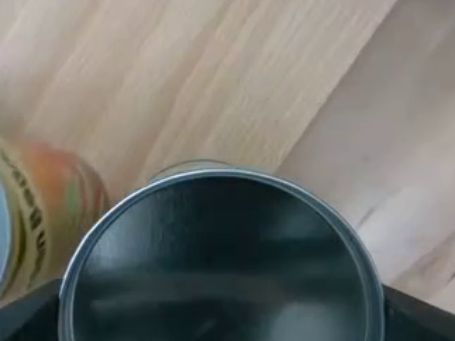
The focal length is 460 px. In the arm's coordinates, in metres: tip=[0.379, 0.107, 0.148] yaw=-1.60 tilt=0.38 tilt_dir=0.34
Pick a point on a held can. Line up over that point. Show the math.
Held can: at (221, 331)
Going straight down, the gripper lands at: (215, 299)
Offset right in the picture ≈ 0.002 m
Offset up in the picture ≈ -0.005 m
Picture right, in the arm's axes = (cos(yaw), sin(yaw)) = (cos(-1.60), sin(-1.60)) = (-0.029, -1.000)
Picture up, in the arm's axes = (-sin(yaw), cos(yaw)) = (1.000, -0.029)
Move = offset right · picture right + offset up · picture up = 0.002 · (-0.029, -1.000) + (-0.005) · (1.000, -0.029) = (-0.005, -0.002) m
Goal = tip + move = (0.379, 0.107) + (-0.005, -0.002) = (0.374, 0.105) m
Length of the move = √((-0.005)² + (-0.002)²) = 0.005 m
Lined up before moving (within 0.02 m)? 0.005 < 0.02, so yes
